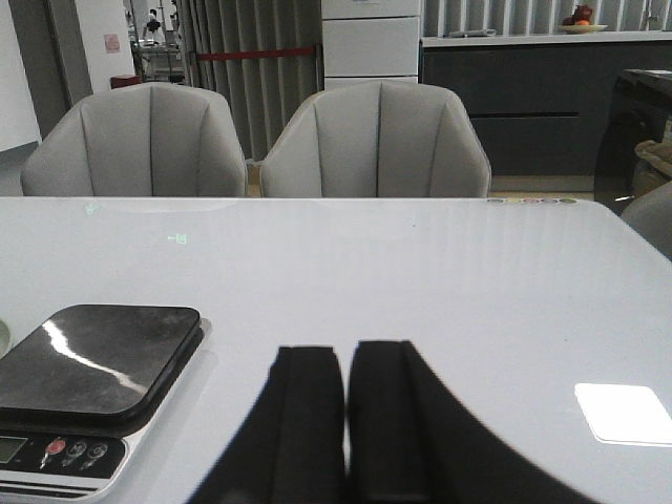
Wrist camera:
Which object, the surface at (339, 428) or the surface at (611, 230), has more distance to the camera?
The surface at (611, 230).
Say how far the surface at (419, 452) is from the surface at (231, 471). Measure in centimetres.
2.9 centimeters.
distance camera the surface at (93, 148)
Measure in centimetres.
116.8 centimeters.
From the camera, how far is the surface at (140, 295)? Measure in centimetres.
58.2 centimeters.
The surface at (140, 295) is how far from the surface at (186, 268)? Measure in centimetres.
7.7 centimeters.
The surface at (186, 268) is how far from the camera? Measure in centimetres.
64.6 centimeters.
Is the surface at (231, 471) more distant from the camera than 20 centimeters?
No.
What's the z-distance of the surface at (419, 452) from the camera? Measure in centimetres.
8.2 centimeters.
